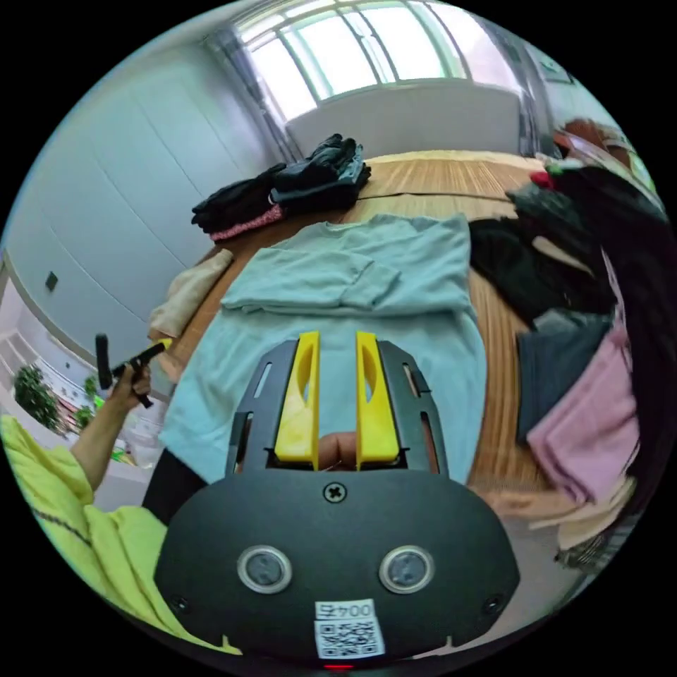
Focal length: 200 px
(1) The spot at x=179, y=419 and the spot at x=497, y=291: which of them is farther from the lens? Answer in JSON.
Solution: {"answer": "spot at x=179, y=419"}
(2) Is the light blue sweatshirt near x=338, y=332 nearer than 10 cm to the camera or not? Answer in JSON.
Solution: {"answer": false}
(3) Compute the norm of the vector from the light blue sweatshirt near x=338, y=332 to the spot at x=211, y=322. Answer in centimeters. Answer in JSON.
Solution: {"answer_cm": 33.7}
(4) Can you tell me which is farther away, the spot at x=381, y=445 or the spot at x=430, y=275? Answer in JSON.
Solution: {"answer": "spot at x=430, y=275"}
